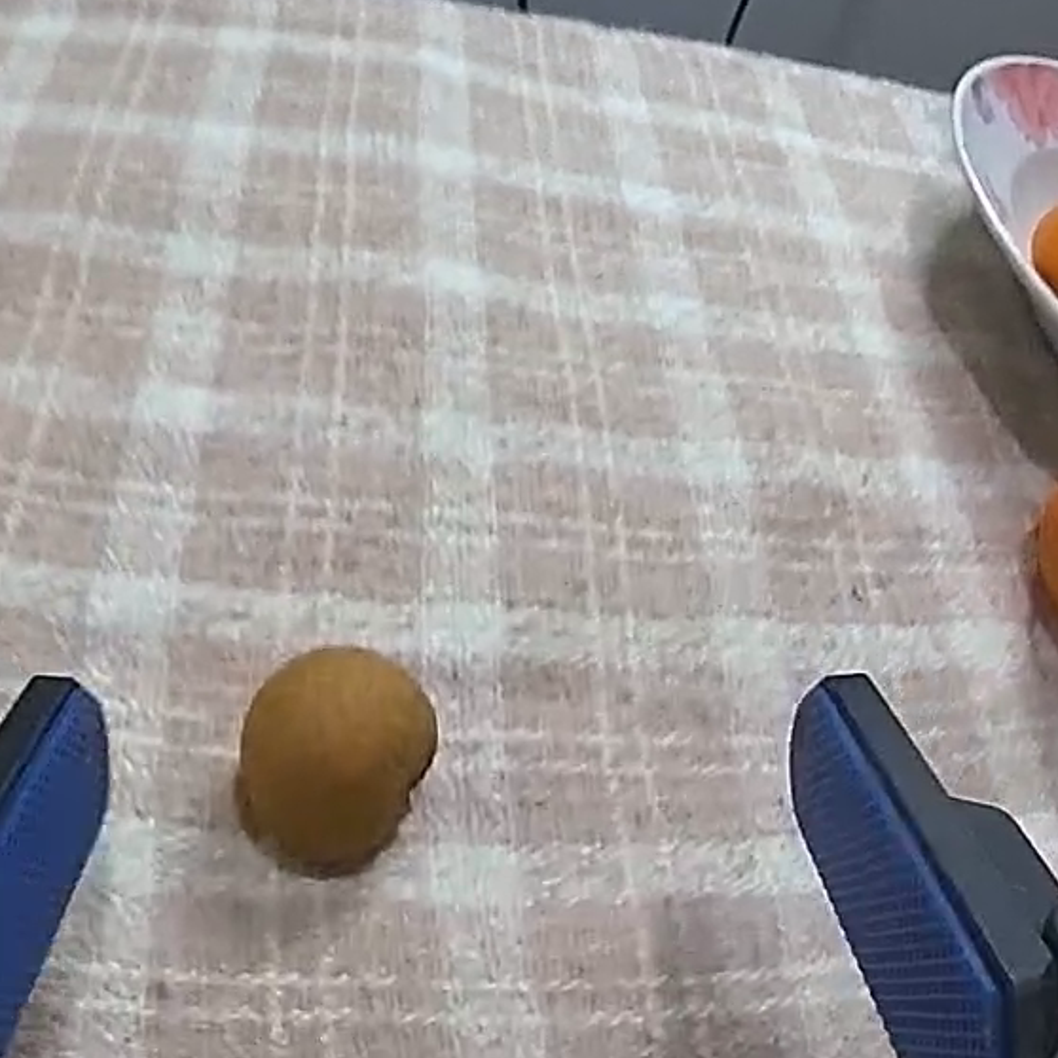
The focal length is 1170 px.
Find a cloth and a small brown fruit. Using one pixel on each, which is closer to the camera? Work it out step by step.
Cloth: at (287, 304), depth ≈ 21.1 cm
Small brown fruit: at (338, 759), depth ≈ 13.5 cm
Comparison: 13.5 < 21.1
Closer: small brown fruit
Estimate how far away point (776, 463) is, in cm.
21.2
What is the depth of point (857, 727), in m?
0.105
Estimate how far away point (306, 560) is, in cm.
17.5
